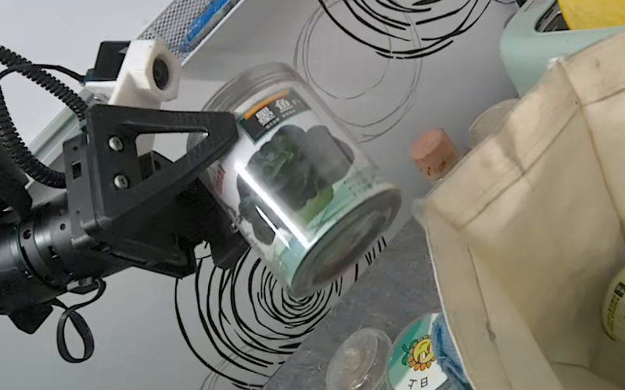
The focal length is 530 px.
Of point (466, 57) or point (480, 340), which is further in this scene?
point (466, 57)

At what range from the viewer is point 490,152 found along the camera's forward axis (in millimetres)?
287

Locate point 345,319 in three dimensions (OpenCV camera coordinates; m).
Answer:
(0.046, 0.154, 0.685)

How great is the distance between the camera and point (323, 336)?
2.283 ft

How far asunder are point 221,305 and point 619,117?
1.928ft

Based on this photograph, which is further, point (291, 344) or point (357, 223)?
point (291, 344)

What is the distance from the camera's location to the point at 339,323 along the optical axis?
68.9 cm

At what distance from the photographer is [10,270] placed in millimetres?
319

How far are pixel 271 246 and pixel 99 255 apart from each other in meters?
0.10

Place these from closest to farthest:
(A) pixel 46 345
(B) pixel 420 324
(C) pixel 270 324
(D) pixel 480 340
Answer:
1. (D) pixel 480 340
2. (B) pixel 420 324
3. (A) pixel 46 345
4. (C) pixel 270 324

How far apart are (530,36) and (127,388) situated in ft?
2.14

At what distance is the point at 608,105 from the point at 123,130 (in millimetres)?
268

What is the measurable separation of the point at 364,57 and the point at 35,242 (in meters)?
0.54

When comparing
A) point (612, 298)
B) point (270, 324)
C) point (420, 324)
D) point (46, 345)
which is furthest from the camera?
point (270, 324)

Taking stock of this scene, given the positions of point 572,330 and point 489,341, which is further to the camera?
point 572,330

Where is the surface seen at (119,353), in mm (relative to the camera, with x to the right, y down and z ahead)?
(-258, 202, 727)

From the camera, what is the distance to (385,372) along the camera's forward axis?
48.1cm

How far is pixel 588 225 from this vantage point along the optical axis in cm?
32.8

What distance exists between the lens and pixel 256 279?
762mm

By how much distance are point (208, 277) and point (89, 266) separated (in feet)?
1.40

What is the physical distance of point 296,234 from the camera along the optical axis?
0.27 metres

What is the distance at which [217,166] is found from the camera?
292mm

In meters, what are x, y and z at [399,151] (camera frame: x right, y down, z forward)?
(0.134, -0.060, 0.791)
